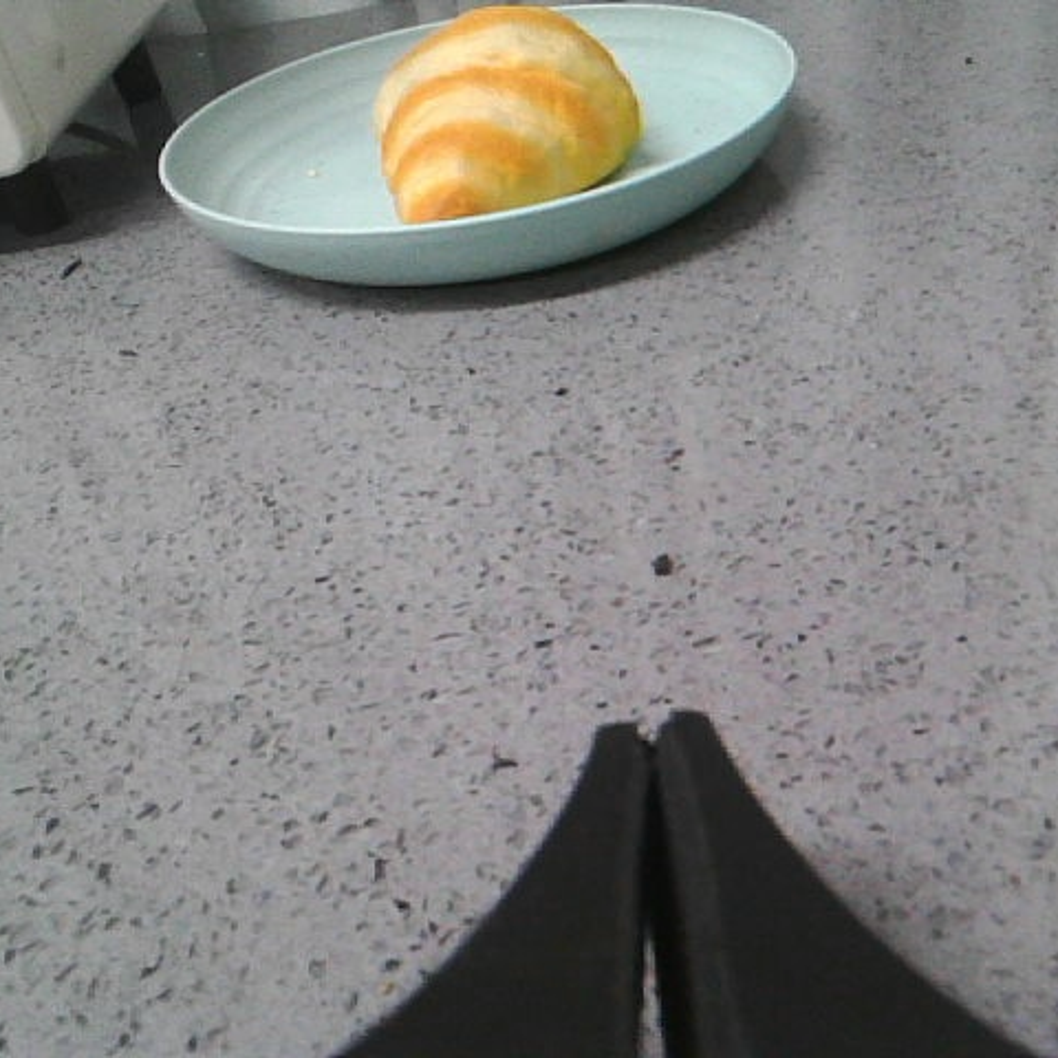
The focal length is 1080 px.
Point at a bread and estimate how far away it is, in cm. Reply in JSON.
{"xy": [505, 111], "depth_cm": 31.4}
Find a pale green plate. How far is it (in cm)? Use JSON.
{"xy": [278, 188], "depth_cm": 37.4}
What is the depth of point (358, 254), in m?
0.28
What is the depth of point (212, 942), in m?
0.15
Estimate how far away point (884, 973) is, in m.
0.07
